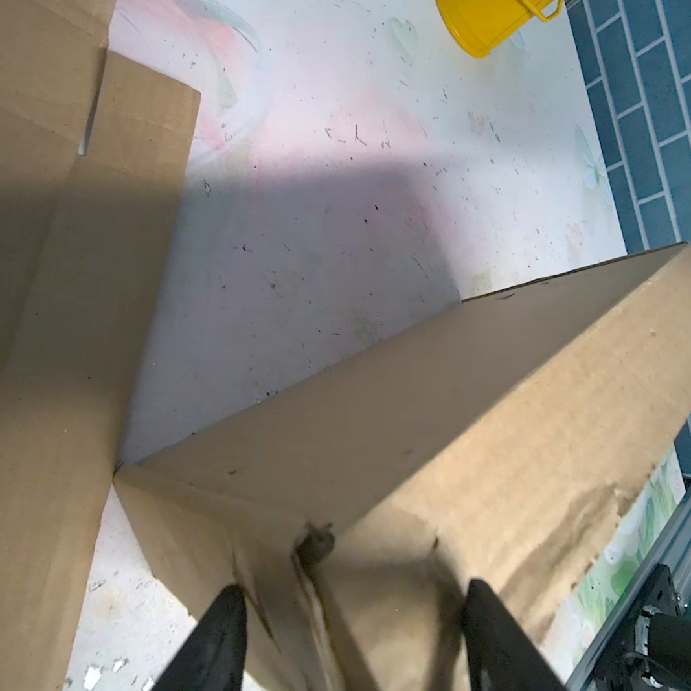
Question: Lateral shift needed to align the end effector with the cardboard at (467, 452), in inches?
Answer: 1.2in right.

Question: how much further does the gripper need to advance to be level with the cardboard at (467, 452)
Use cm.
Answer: 2.2cm.

